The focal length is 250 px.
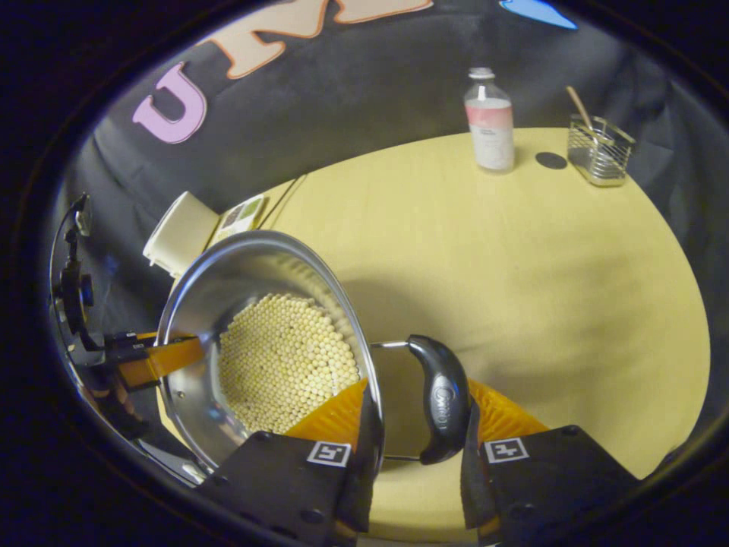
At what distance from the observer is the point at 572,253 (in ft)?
0.635

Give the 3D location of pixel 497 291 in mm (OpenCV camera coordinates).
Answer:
(134, 20, 219)

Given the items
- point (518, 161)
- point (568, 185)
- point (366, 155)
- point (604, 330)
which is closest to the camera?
point (604, 330)

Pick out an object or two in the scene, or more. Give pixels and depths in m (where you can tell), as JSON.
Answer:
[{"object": "bottle", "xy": [490, 121], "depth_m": 0.224}, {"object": "pot", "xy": [228, 273], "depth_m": 0.216}, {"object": "wire basket", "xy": [600, 152]}]

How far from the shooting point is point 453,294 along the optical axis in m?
0.240

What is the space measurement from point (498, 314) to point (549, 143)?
38.5 centimetres

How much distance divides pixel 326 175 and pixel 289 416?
1.639 feet

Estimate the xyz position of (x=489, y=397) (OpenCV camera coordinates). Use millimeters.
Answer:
(60, 72, 95)

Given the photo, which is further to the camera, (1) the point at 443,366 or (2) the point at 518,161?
(2) the point at 518,161

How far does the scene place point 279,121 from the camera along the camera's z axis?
1.301ft

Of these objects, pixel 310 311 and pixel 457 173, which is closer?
pixel 310 311

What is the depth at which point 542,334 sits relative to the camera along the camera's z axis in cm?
17.5

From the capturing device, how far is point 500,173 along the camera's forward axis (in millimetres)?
293

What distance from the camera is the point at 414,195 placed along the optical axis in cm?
34.4

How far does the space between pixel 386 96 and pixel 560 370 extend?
530 millimetres

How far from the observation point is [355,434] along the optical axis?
0.248ft

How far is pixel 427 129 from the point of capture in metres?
0.400

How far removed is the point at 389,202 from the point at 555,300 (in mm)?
279
